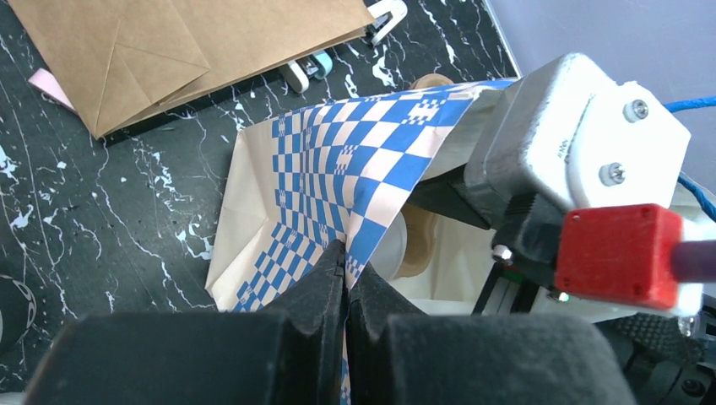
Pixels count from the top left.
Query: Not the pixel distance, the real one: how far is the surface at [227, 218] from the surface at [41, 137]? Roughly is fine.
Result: ~17 cm
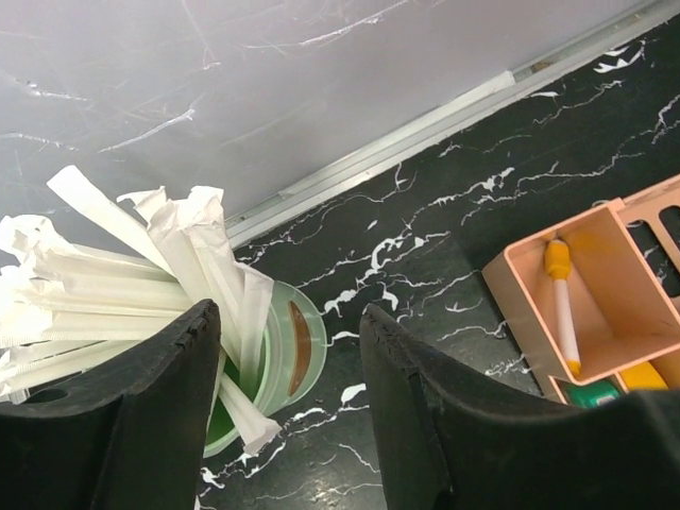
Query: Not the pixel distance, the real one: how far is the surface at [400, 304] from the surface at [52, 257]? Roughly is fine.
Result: ~25 cm
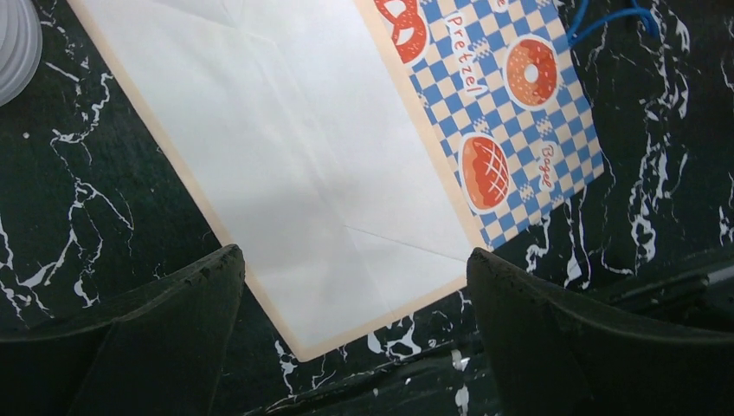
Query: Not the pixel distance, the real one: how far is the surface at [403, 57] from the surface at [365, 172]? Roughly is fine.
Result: ~8 cm
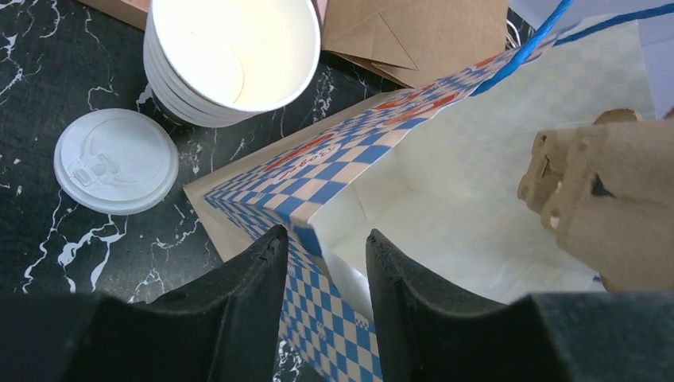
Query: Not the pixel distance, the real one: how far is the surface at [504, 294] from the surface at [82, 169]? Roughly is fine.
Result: ~35 cm
